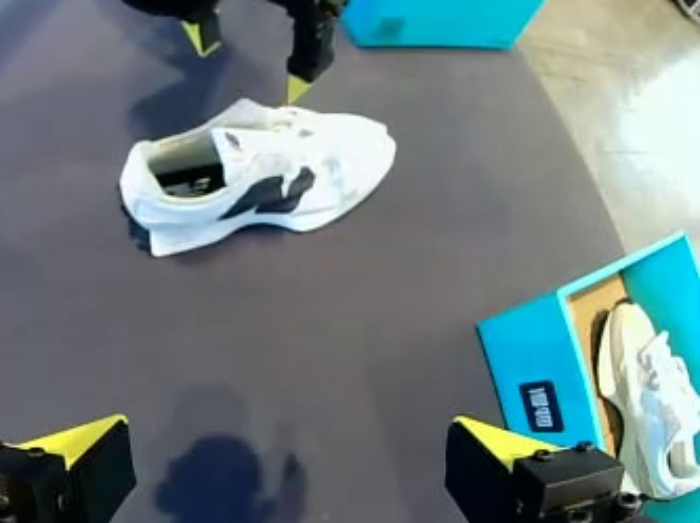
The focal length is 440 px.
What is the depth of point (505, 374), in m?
0.428
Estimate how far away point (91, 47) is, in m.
0.504
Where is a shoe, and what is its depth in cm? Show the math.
Position in the image: (289, 166)
Opposite edges: (245, 99), (267, 223)
Size in the image = √((267 − 245)² + (223 − 99)²) = 126 px
Real size ≈ 12.2 cm
Depth = focal length × real size ÷ size in the image = 440 × 12.2 ÷ 126 = 42.6 cm
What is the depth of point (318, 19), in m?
0.219
